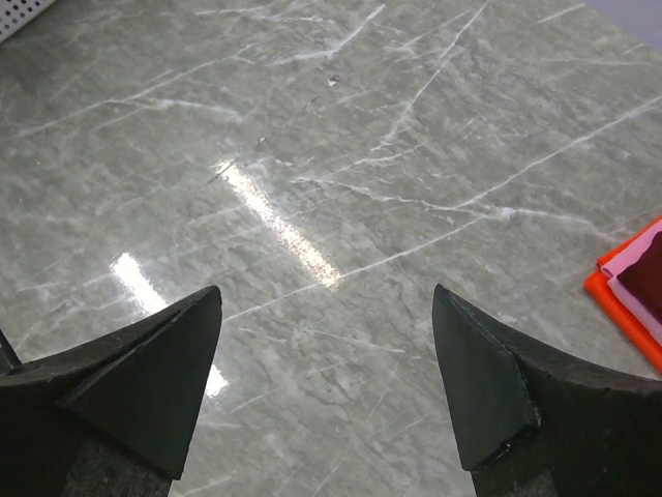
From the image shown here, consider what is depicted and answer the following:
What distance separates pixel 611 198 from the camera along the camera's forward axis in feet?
1.31

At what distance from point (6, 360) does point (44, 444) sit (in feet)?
1.34

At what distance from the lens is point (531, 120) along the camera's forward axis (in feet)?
1.40

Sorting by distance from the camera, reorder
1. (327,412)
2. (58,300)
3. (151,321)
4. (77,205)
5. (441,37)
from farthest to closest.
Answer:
1. (441,37)
2. (77,205)
3. (58,300)
4. (327,412)
5. (151,321)

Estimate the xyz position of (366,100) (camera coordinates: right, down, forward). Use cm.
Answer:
(3.0, -15.8, 44.2)

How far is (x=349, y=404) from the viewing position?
0.35 meters

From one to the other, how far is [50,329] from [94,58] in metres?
0.32

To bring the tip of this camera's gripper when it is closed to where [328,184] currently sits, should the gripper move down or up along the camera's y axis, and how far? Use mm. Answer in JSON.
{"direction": "up", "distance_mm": 81}

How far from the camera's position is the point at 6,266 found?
400mm

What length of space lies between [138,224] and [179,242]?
0.05 meters

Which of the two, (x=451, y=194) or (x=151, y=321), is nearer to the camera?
(x=151, y=321)

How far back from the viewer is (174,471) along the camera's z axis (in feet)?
0.35

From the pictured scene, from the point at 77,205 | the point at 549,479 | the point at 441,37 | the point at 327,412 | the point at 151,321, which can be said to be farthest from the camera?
the point at 441,37

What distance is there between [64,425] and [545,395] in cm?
8.0

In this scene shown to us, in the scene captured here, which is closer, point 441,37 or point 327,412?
point 327,412

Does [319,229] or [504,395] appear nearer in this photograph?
[504,395]

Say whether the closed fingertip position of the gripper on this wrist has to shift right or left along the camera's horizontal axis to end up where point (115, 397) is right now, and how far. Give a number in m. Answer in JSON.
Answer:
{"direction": "left", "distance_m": 0.039}

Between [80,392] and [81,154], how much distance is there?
1.482 feet

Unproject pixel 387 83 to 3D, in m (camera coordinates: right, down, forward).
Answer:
(0.053, -0.180, 0.448)

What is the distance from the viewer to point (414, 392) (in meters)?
0.35

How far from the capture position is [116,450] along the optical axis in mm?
81

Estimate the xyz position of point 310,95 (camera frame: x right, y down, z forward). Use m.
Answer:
(-0.031, -0.166, 0.447)

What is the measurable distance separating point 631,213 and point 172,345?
44.1cm

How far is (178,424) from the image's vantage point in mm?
110

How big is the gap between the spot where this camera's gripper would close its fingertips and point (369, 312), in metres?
0.23

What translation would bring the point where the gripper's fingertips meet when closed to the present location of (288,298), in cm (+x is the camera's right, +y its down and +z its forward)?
(-4.2, 3.0, 23.1)

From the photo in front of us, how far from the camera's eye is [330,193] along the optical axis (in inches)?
16.17
